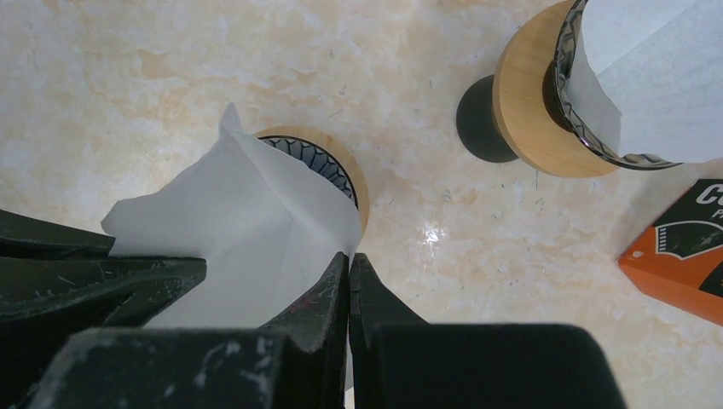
How far must the jaws travel forward to reach the level of the orange box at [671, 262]? Answer: Roughly 4.3 inches
does the tool need to go right to center on the orange box Answer: Yes
